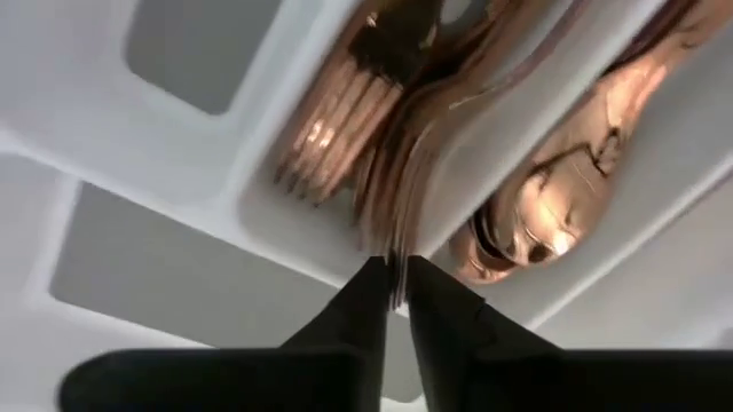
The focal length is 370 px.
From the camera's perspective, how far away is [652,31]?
10.2cm

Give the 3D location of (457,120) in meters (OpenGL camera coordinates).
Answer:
(0.027, 0.027, -0.113)

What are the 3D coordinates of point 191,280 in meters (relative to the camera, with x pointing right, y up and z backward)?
(-0.082, -0.033, -0.170)

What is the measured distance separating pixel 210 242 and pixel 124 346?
87mm

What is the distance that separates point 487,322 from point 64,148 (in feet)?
0.367

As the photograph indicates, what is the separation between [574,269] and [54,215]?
20.3 centimetres

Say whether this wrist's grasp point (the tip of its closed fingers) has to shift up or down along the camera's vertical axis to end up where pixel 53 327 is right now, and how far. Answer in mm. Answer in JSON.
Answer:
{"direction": "down", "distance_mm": 40}

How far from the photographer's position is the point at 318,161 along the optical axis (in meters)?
0.114

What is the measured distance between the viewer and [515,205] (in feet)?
0.413

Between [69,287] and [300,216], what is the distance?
0.125 m

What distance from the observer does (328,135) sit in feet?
0.360

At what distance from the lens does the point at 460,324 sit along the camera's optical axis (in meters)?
0.067

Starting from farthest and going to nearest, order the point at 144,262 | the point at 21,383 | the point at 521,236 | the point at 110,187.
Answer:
the point at 21,383
the point at 144,262
the point at 521,236
the point at 110,187

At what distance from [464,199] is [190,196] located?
81mm

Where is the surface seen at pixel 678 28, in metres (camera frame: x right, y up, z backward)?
(0.086, 0.051, -0.103)

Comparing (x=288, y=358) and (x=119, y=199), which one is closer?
(x=288, y=358)

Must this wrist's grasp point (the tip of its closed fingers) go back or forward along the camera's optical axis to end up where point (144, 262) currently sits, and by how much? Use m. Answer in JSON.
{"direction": "forward", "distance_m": 0.053}

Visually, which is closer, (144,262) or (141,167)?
(141,167)

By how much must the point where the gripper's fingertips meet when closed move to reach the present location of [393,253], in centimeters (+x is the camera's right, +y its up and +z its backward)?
(-0.3, 0.5, -0.9)

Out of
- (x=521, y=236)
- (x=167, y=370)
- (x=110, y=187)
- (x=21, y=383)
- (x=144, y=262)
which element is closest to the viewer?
(x=167, y=370)

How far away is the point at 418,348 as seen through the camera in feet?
0.310

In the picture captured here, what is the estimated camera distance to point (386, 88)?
0.106 metres

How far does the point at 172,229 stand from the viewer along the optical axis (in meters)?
0.155

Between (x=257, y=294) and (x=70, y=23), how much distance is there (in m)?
0.124

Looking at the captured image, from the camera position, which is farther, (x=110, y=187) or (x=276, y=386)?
(x=110, y=187)

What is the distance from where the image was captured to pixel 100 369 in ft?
0.116

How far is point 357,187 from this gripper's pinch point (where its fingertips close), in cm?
3.3
